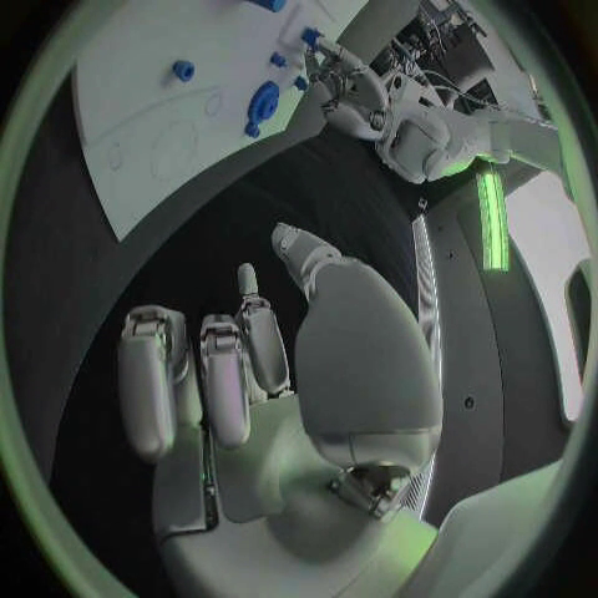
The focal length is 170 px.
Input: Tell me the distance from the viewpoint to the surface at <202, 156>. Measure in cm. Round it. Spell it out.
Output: eighteen centimetres
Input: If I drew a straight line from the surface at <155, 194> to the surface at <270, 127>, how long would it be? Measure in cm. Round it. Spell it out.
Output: twenty-five centimetres
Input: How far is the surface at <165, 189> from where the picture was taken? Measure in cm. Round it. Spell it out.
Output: fifteen centimetres
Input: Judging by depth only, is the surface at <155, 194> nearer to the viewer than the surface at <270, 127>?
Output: yes
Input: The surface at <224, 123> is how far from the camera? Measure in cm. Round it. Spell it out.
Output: sixteen centimetres
